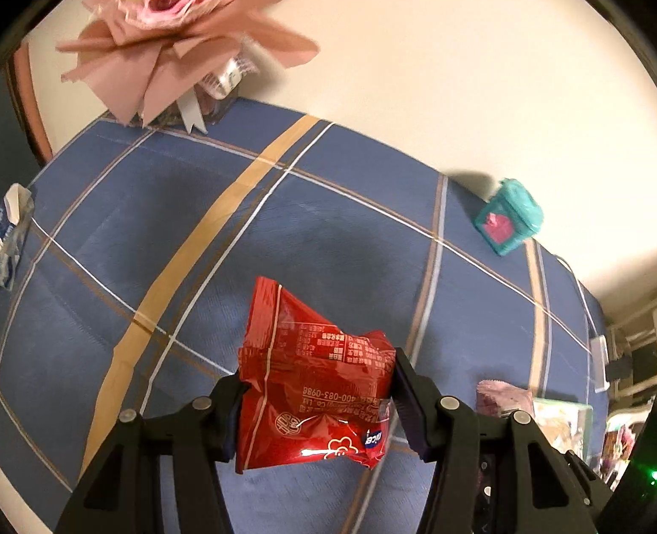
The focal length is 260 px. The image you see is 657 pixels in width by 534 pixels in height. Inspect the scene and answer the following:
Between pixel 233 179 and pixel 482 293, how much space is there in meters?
0.320

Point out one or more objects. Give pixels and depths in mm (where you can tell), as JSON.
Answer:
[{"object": "blue-white carton", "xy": [3, 241]}, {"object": "blue plaid tablecloth", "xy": [324, 232], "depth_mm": 258}, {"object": "red snack packet", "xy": [315, 377], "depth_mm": 91}]

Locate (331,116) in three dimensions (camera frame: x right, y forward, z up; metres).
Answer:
(0.007, 0.363, 0.238)

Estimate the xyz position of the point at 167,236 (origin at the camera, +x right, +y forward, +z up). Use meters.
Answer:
(-0.153, 0.214, 0.032)

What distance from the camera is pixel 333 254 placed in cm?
24.9

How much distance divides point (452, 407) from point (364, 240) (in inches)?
8.22

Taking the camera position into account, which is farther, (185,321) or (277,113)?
(277,113)

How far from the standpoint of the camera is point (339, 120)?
0.366 m

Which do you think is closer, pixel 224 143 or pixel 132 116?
pixel 132 116

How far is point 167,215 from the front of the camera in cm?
22.4

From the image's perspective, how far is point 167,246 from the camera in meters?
0.210

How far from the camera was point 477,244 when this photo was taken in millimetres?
318

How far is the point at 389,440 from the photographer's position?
179mm

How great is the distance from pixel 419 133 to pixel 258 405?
399 millimetres

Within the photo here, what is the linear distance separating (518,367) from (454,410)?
27.4 centimetres

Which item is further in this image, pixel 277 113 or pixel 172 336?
pixel 277 113

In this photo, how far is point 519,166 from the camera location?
0.311m

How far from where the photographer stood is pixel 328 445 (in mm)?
82
